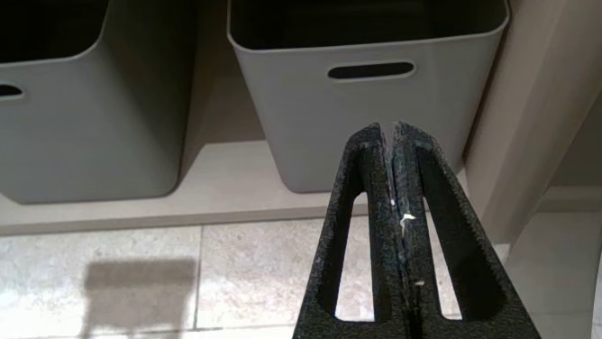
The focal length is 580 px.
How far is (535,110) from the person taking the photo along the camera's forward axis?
0.505 metres

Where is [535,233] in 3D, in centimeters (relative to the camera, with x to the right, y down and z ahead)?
(20.1, 5.4, 48.8)

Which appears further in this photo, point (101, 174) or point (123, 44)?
point (101, 174)

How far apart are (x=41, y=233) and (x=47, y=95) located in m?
0.323

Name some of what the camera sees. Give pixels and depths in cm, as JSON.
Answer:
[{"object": "tiled floor", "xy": [33, 303], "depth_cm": 80.5}]

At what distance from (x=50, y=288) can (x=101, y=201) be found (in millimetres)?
133

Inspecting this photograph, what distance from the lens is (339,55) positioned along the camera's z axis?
53.1 cm

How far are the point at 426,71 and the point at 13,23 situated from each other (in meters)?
0.596

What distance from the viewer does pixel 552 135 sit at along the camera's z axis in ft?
1.747

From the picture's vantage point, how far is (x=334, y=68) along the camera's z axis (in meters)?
0.556

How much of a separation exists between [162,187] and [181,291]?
140 millimetres

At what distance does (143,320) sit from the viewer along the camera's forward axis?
781 millimetres

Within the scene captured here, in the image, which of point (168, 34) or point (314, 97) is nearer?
point (314, 97)

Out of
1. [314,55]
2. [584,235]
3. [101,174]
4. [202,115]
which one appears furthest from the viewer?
[202,115]

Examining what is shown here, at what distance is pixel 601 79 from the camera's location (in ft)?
1.495

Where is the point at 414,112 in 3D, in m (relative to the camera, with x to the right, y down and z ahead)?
(0.122, -0.062, 0.621)

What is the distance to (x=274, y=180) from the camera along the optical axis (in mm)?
816

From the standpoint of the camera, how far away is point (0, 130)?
65.4 cm
